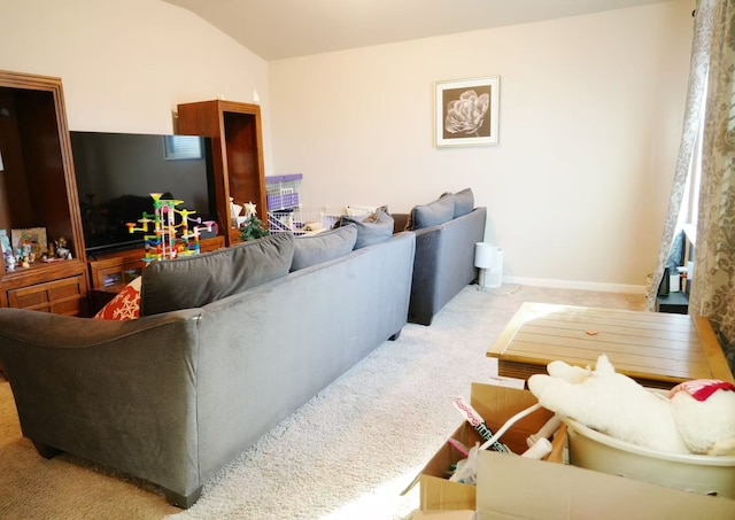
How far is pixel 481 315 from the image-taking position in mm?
3861

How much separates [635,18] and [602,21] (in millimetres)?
247

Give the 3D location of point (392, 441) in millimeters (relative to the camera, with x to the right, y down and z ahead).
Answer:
(110, 809, 2174)

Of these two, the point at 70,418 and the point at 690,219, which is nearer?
the point at 70,418

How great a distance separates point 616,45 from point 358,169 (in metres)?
2.65

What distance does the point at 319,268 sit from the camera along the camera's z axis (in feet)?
7.72

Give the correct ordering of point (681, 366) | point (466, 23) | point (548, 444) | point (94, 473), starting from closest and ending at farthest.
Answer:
point (548, 444) < point (681, 366) < point (94, 473) < point (466, 23)

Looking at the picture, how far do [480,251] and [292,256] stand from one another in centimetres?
266

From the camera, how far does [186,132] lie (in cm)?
461

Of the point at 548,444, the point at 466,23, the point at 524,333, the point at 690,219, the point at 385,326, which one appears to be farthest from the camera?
the point at 466,23

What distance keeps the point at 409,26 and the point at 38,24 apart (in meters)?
3.02

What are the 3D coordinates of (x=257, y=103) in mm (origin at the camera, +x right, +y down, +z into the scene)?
(-1117, -1591, 4965)

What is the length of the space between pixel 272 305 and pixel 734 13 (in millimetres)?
1806

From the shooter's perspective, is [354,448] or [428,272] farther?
[428,272]

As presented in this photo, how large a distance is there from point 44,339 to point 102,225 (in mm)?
2162

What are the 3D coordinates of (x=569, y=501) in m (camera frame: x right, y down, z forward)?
(0.34, 0.41, 0.83)

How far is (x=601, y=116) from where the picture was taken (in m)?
4.21

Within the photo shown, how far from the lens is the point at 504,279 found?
190 inches

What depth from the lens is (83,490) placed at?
6.21 ft

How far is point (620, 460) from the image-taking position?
2.81 feet

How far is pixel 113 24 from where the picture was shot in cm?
397

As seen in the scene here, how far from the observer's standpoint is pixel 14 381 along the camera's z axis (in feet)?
6.72

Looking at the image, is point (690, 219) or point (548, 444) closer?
point (548, 444)
